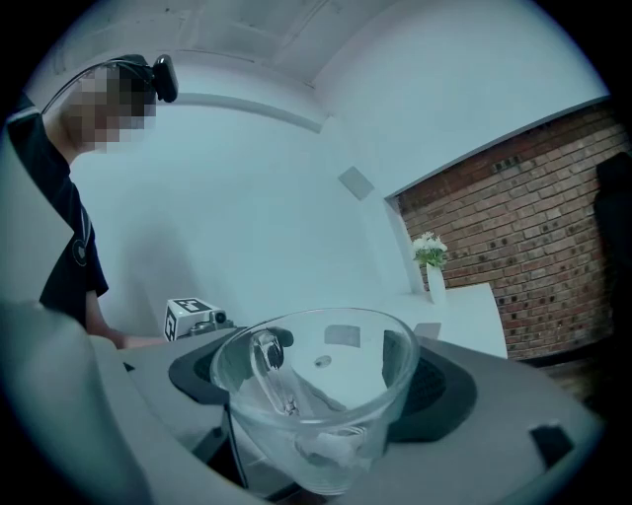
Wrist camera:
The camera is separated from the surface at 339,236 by 0.799 m.
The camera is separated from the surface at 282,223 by 0.632 m.
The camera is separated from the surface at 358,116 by 0.863 m.
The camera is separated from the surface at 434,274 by 0.534 m.
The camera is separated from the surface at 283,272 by 0.582 m.
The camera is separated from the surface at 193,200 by 0.438 m.
